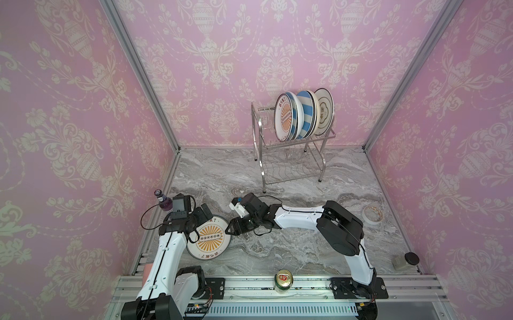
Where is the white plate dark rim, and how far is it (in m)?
(326, 104), 0.838 m
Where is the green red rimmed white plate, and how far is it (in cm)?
(318, 112), 77.3 cm
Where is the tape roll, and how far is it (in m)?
(372, 214), 0.952 m
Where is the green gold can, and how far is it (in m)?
(283, 280), 0.677 m
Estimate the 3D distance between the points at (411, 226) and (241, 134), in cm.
97.8
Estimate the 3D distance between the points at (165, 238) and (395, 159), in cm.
109.3
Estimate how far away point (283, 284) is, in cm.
67.2
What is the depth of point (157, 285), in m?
0.43
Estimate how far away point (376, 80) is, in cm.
93.8
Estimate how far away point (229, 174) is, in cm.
110.6
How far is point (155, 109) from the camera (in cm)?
102.2
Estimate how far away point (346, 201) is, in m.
1.00
